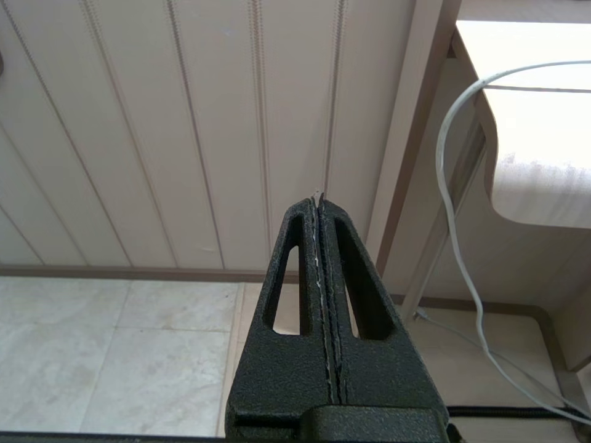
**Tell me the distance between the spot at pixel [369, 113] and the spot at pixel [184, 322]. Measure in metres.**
~0.604 m

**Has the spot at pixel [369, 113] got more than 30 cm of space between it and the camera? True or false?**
True

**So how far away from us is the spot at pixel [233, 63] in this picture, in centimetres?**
Close to 60.3 cm.

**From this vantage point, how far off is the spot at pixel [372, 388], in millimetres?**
70 mm.

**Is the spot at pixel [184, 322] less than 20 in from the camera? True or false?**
False

